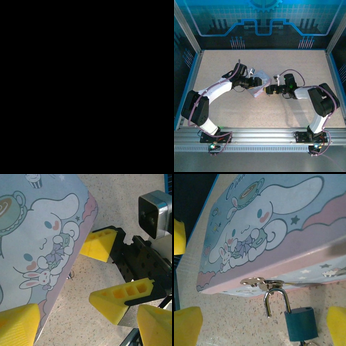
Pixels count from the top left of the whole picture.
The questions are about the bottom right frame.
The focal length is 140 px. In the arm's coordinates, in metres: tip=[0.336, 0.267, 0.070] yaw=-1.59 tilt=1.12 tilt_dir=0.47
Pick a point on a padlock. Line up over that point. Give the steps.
Padlock: pixel (301, 324)
Spot straight below the gripper: (294, 316)
Gap right in the image ~ 0.003 m
Gap up in the image ~ -0.006 m
Image right, in the arm's axes = (cos(yaw), sin(yaw)) = (cos(-1.59), sin(-1.59)) = (-0.019, -1.000)
Image up, in the arm's axes = (-sin(yaw), cos(yaw)) = (1.000, -0.019)
Move = gap right * image right + gap up * image up = 0.003 * (-0.019, -1.000) + (-0.006) * (1.000, -0.019) = (-0.006, -0.003) m
Goal = tip + move = (0.336, 0.267) + (-0.006, -0.003) = (0.330, 0.264) m
Distance to move = sqrt((-0.006)**2 + (-0.003)**2) = 0.007 m
Lined up before moving (within 0.02 m)? 0.007 < 0.02, so yes
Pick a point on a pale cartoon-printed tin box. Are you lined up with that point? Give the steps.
Pale cartoon-printed tin box: pixel (289, 221)
Spot straight below the gripper: (294, 316)
Gap right in the image ~ 0.036 m, ignoring height (the point only appears left of the landing spot because of the viewpoint)
Gap up in the image ~ 0.047 m
Image right, in the arm's axes = (cos(yaw), sin(yaw)) = (cos(-1.59), sin(-1.59)) = (-0.019, -1.000)
Image up, in the arm's axes = (-sin(yaw), cos(yaw)) = (1.000, -0.019)
Move = gap right * image right + gap up * image up = 0.036 * (-0.019, -1.000) + 0.047 * (1.000, -0.019) = (0.046, -0.037) m
Goal = tip + move = (0.336, 0.267) + (0.046, -0.037) = (0.382, 0.230) m
Distance to move = sqrt(0.046**2 + (-0.037)**2) = 0.059 m
Lined up (within 0.02 m)? 0.059 >= 0.02, so no
